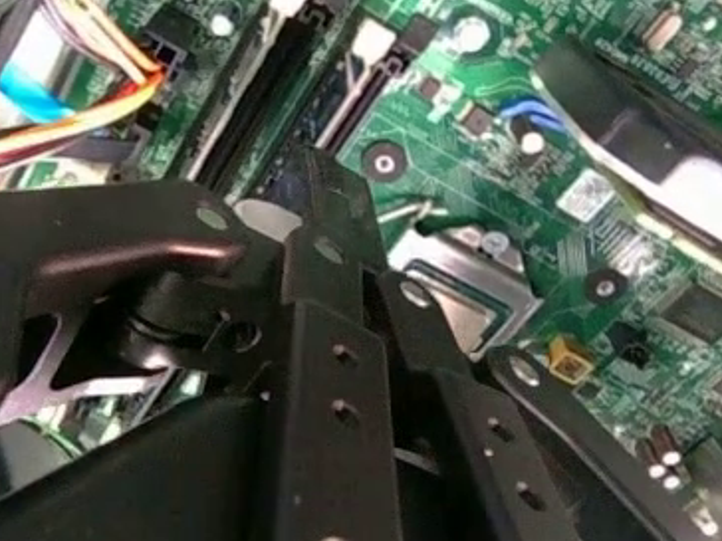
<question>Point (611,30) — depth? (Unit: inches)</question>
<answer>Roughly 8 inches from the viewpoint.</answer>
<question>Which object lies further away from the lens, point (667,14) or point (302,440)?</question>
<answer>My answer is point (667,14).</answer>
<question>how much deeper in the frame is point (306,127) than point (308,532)
(Unit: inches)</question>
<answer>About 5 inches further away.</answer>
<question>distance from camera to point (235,492)? (Unit: inches)</question>
<answer>3 inches or so.</answer>
<question>how far away is point (221,288) from the camera in this shot
(Unit: inches)</question>
<answer>4 inches, roughly.</answer>
<question>How far is it from point (302,440) over to point (667,14)? (Unit: inches)</question>
<answer>Estimated: 6 inches.</answer>
